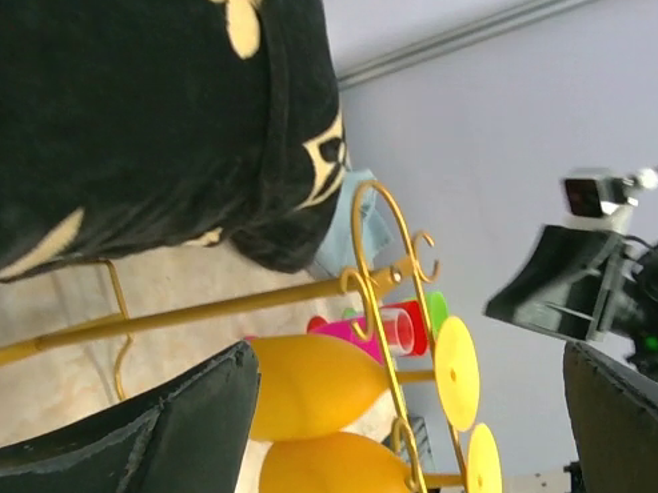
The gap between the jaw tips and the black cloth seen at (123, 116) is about 0.270 metres.
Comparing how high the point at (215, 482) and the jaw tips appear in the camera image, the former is lower.
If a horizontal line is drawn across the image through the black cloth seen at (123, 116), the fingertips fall below it.
